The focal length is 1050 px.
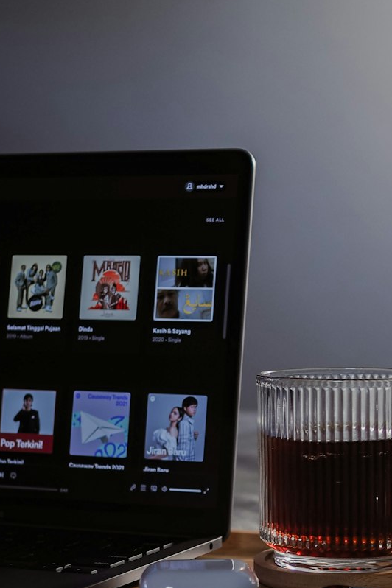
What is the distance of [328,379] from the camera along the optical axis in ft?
2.37

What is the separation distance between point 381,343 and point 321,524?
177 centimetres

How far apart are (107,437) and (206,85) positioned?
5.87ft

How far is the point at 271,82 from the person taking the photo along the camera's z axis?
2488 mm

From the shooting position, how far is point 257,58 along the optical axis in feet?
8.17

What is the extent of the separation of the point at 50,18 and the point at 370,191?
0.89 m

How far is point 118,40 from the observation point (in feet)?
8.41

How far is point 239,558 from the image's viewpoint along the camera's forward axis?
874 millimetres

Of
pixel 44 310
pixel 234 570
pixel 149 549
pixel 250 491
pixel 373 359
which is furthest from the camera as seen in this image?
pixel 373 359

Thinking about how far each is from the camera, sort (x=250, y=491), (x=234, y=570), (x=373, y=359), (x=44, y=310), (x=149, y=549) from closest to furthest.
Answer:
(x=234, y=570), (x=149, y=549), (x=44, y=310), (x=250, y=491), (x=373, y=359)

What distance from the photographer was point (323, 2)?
2.44 meters

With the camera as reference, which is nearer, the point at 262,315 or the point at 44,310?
the point at 44,310

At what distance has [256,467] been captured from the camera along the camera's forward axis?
137 cm

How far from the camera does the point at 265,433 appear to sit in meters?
0.74

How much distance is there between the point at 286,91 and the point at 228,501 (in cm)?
182

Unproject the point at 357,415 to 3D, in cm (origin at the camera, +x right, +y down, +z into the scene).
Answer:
(11, 8, 71)

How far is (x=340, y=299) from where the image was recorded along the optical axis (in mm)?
2470

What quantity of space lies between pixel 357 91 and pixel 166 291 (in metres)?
1.71

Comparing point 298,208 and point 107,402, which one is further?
point 298,208

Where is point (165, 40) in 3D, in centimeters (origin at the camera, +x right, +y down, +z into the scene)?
(-7, -60, 253)

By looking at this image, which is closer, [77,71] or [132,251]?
[132,251]

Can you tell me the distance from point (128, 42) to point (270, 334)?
2.56 feet

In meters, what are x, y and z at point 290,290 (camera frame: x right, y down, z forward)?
(0.23, -0.01, 2.52)
